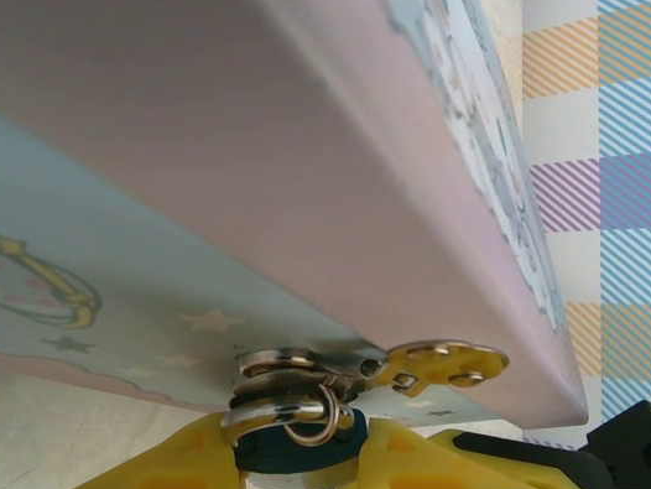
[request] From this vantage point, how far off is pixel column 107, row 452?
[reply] Maybe 12.1 cm.
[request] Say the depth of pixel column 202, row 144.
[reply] I'd say 3.6 cm.
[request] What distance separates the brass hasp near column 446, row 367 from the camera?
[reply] Maybe 7.7 cm.
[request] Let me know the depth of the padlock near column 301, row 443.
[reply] That's 7.9 cm.
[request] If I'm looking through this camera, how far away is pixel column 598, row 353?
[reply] Roughly 59.3 cm from the viewpoint.
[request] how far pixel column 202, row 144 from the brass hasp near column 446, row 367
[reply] ~5.7 cm
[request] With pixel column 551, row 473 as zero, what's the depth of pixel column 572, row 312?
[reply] The gap is 49.1 cm.
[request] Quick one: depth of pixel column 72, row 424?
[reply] 11.3 cm.
